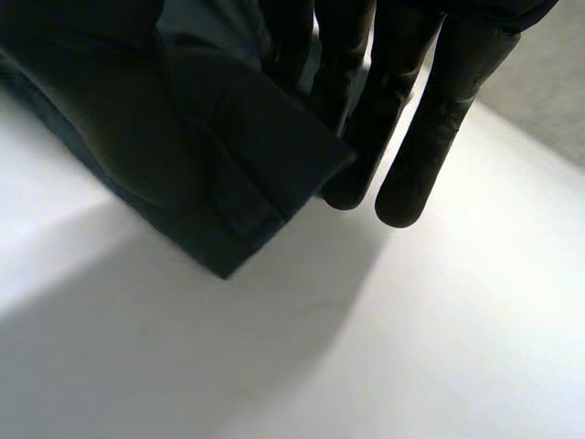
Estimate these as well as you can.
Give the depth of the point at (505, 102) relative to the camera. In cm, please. about 54cm
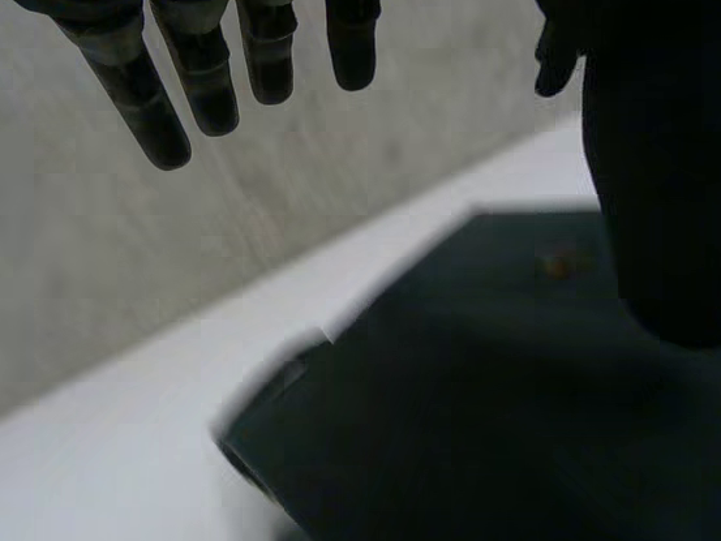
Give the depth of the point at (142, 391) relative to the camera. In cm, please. about 48cm
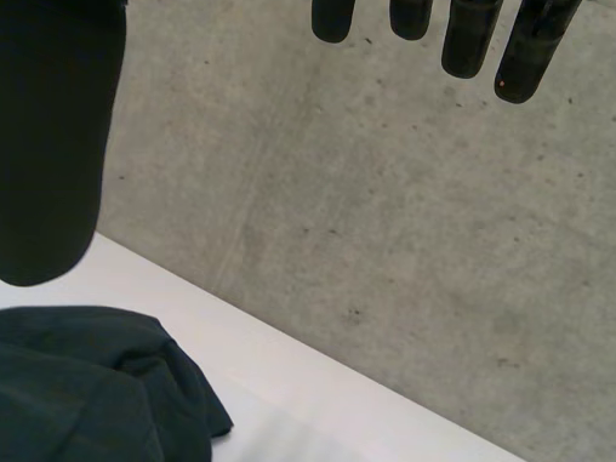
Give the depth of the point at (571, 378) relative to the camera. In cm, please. about 61cm
